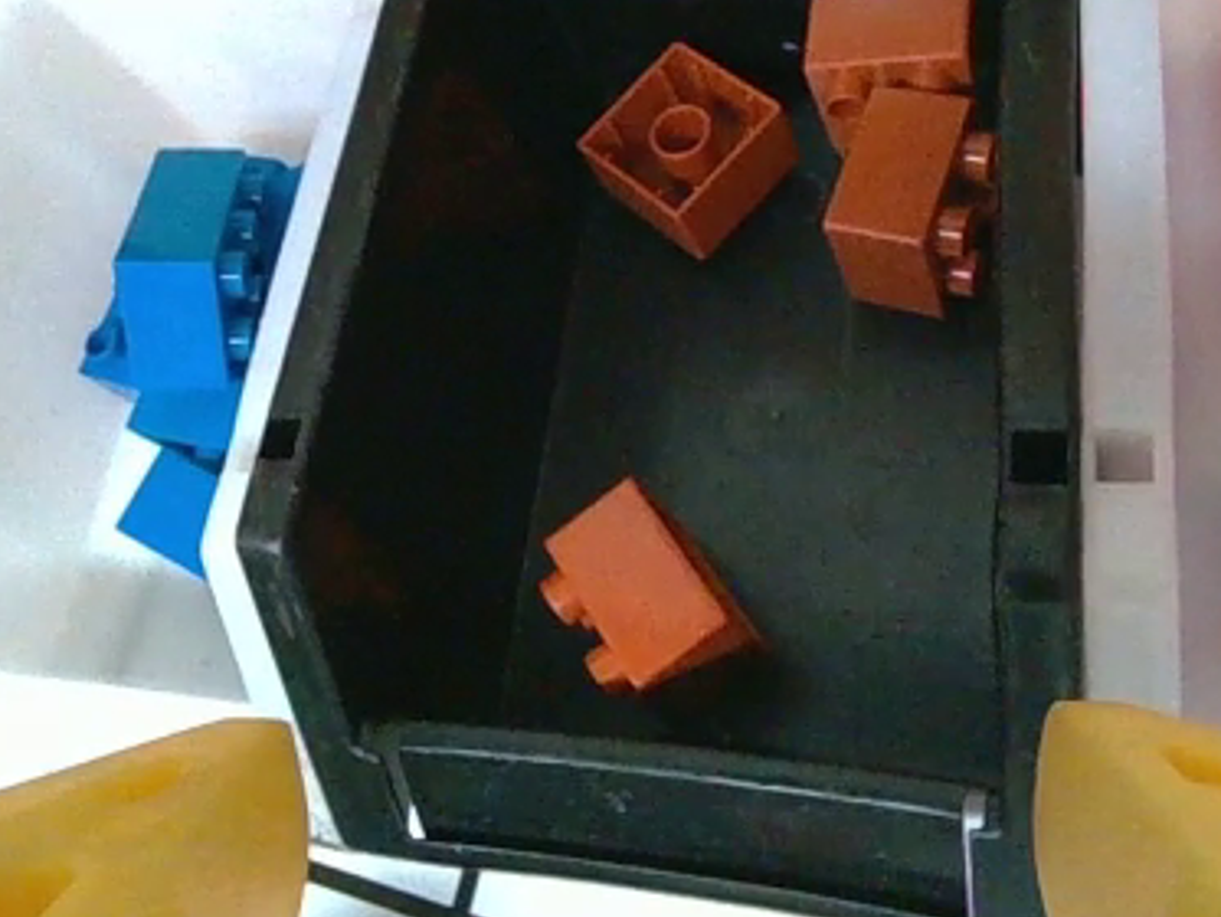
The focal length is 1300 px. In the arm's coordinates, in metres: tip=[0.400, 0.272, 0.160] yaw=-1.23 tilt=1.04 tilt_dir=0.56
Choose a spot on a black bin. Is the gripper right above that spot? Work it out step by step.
Black bin: at (702, 391)
Spot straight below the gripper: (934, 913)
Offset right in the picture ≈ -0.039 m
Offset up in the picture ≈ 0.102 m
Picture right, in the arm's axes = (cos(yaw), sin(yaw)) = (cos(-1.23), sin(-1.23)) = (0.334, -0.942)
Picture up, in the arm's axes = (-sin(yaw), cos(yaw)) = (0.942, 0.334)
Move = offset right × picture right + offset up × picture up = -0.039 × (0.334, -0.942) + 0.102 × (0.942, 0.334) = (0.083, 0.071) m
New position = tip + move = (0.400, 0.272) + (0.083, 0.071) = (0.483, 0.343) m
Length of the move = √(0.083² + 0.071²) = 0.109 m
Lined up (within 0.02 m)? 0.109 ≥ 0.02, so no
